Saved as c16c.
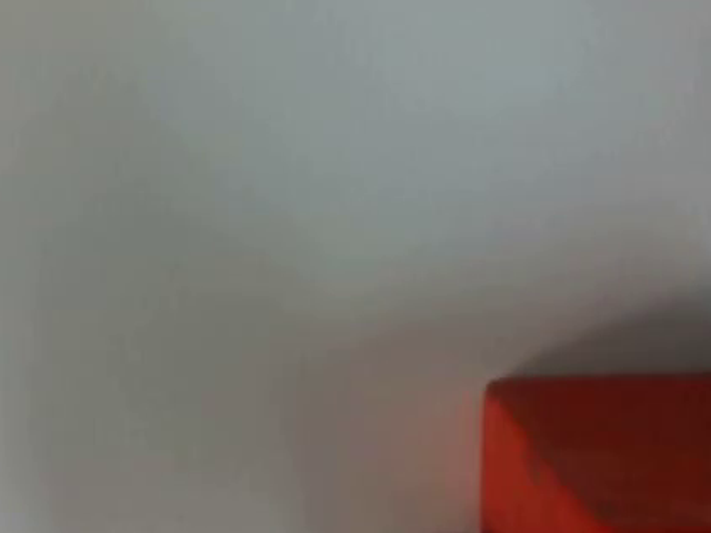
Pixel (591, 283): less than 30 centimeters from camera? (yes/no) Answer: Yes.
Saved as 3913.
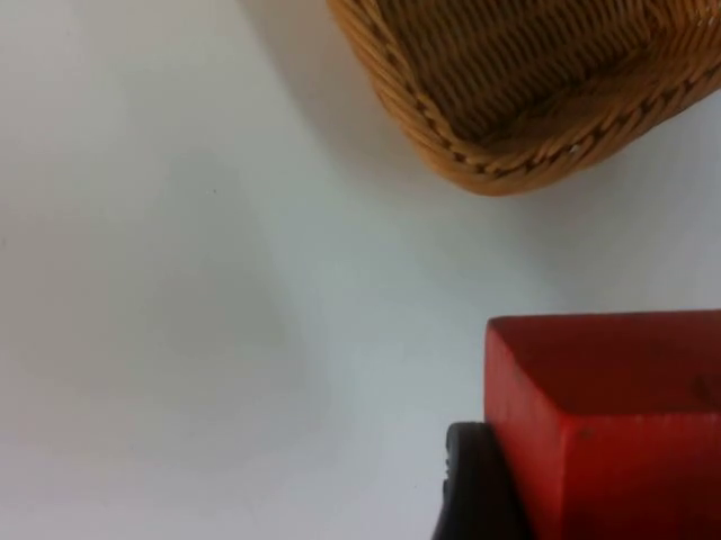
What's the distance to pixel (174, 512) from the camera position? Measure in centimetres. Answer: 27.1
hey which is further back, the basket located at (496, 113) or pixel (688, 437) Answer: basket located at (496, 113)
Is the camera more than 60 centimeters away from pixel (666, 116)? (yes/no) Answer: No.
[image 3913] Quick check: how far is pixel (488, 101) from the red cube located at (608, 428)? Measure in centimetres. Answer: 25.2
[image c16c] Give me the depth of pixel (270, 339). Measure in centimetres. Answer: 11.5
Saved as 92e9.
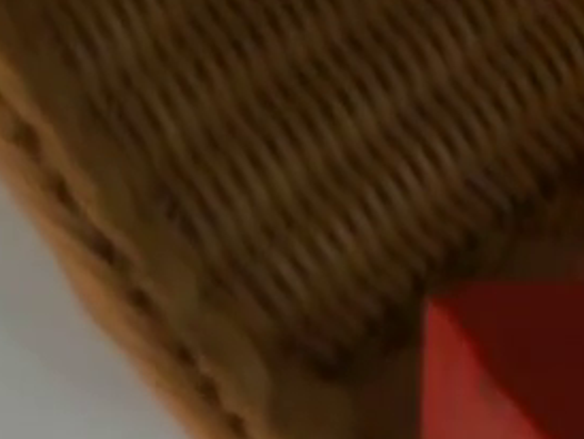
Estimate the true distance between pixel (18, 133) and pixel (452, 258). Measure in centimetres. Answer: 11.5
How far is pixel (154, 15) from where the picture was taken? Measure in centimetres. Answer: 30.5
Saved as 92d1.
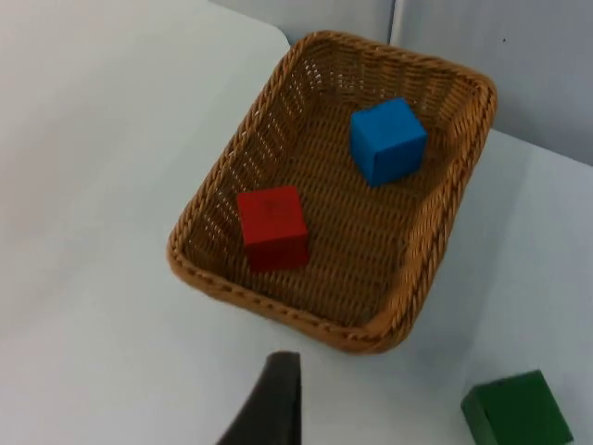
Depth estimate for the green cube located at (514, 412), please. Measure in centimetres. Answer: 37.3
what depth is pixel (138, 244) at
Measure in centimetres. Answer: 50.8
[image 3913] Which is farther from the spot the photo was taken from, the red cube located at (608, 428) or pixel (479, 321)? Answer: pixel (479, 321)
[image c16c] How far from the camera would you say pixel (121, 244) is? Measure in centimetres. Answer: 11.0
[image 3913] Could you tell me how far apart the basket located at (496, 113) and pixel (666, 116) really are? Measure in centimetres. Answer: 7.2
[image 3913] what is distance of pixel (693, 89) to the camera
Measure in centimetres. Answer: 26.7
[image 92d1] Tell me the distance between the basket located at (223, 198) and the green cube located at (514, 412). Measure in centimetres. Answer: 26.9
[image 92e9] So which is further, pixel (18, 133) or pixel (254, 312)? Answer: pixel (254, 312)
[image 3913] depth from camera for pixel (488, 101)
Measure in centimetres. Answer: 30.8
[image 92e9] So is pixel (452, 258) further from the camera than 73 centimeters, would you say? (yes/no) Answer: No.
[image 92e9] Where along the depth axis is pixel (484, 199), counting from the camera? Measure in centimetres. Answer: 31.2
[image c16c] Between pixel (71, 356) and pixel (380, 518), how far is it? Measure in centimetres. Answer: 4.0
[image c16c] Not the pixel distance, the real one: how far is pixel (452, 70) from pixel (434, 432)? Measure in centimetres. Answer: 4.1
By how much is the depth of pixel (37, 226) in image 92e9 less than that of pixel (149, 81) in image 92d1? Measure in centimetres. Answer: 37.5
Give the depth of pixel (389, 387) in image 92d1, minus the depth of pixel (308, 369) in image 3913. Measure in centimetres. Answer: 14.5
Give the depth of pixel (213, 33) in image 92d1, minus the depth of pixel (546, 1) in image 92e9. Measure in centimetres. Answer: 31.7
